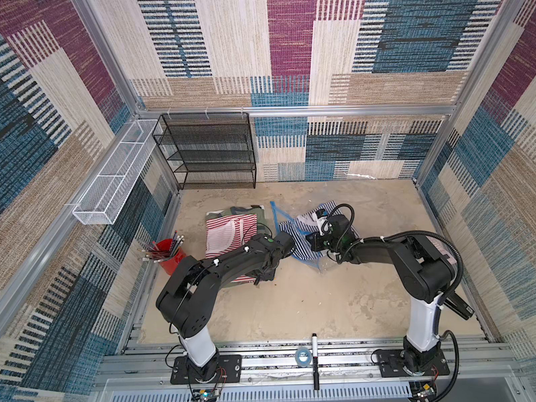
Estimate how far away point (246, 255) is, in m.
0.587
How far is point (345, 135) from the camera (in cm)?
108.2
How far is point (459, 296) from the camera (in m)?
0.834
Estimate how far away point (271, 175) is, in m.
1.233
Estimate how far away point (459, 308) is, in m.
0.832
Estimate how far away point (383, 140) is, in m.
1.101
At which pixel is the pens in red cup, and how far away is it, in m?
(154, 255), 0.871 m
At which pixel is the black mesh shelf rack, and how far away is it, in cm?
(206, 148), 111.2 cm
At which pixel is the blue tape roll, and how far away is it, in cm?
(302, 350), 77.5 cm
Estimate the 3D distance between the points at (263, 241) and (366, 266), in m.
0.478
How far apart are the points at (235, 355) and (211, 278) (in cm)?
42.4
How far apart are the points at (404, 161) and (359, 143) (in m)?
0.249
